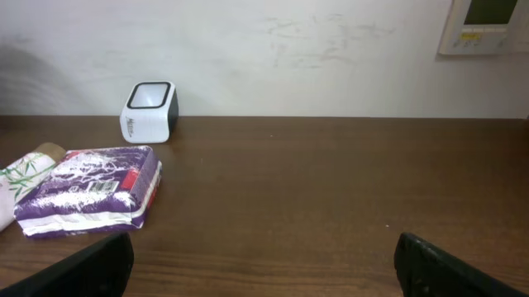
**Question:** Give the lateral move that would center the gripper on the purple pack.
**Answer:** 19.1cm to the left

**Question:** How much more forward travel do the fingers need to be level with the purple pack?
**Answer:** 17.5cm

